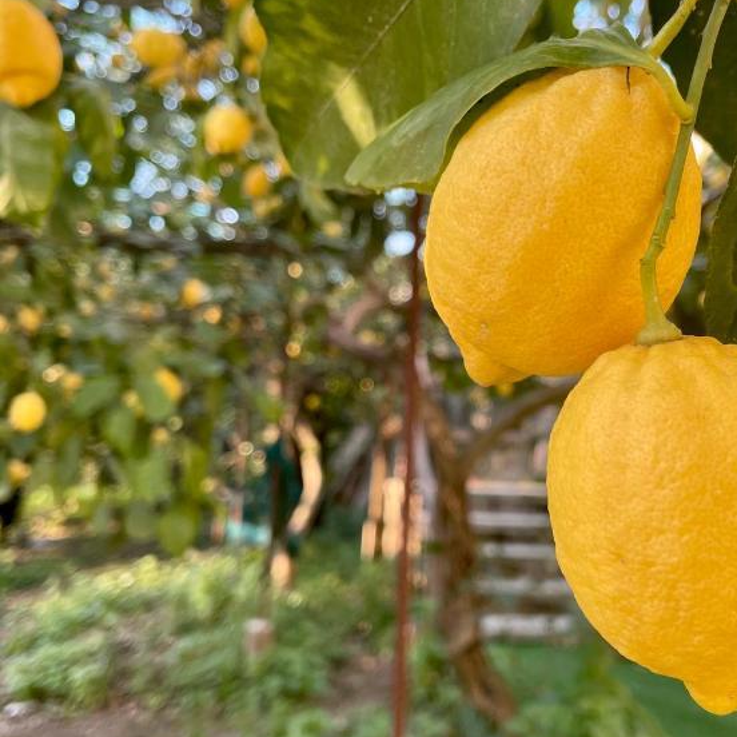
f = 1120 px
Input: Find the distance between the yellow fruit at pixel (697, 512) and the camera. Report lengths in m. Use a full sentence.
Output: From the lens, the yellow fruit at pixel (697, 512) is about 0.264 m away.
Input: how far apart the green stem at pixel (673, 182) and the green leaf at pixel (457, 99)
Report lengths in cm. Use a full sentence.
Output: The estimated distance from the green leaf at pixel (457, 99) to the green stem at pixel (673, 182) is 6.3 cm.
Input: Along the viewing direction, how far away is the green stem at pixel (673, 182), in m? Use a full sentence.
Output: The green stem at pixel (673, 182) has a depth from the camera of 0.267 m.
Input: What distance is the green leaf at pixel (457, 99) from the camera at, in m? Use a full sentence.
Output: Relative to the camera, the green leaf at pixel (457, 99) sits at a depth of 0.292 m.
